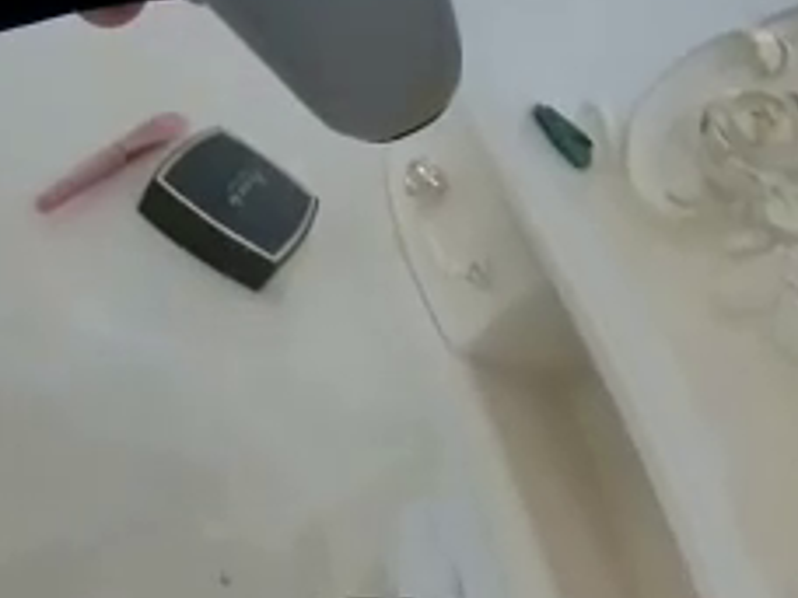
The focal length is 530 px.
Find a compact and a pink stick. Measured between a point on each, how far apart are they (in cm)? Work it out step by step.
Compact: pixel (232, 208), depth ≈ 21.2 cm
Pink stick: pixel (117, 162), depth ≈ 21.0 cm
Gap across the image ≈ 5.8 cm
Depth gap = 21.2 - 21.0 = 0.2 cm
Straight-line distance = √(gap across the image² + depth gap²) = √(5.8² + 0.2²) = 5.8 cm
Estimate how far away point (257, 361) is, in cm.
20.3
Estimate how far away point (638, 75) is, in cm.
38.0
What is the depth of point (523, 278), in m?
0.25
